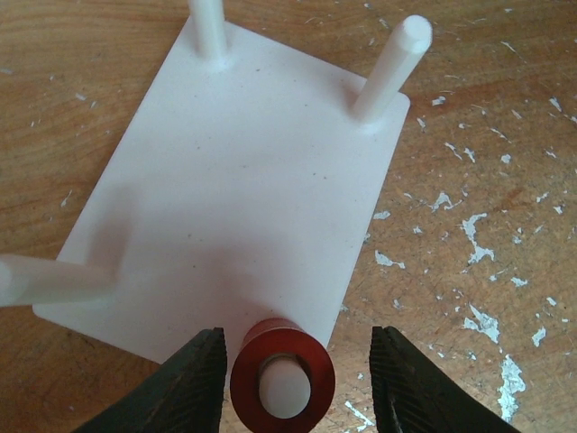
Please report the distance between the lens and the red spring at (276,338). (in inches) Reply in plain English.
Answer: From the lens, the red spring at (276,338) is about 3.9 inches away.
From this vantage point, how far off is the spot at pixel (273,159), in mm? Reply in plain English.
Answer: The spot at pixel (273,159) lies at roughly 164 millimeters from the camera.
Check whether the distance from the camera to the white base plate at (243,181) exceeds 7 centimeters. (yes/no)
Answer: Yes.
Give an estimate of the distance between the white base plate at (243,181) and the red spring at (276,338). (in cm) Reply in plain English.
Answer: The segment joining the white base plate at (243,181) and the red spring at (276,338) has a length of 8.3 centimeters.
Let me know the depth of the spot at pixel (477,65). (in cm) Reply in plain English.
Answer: The depth of the spot at pixel (477,65) is 20.5 centimeters.
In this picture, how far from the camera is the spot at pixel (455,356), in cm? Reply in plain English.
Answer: The z-distance from the camera to the spot at pixel (455,356) is 17.0 centimeters.
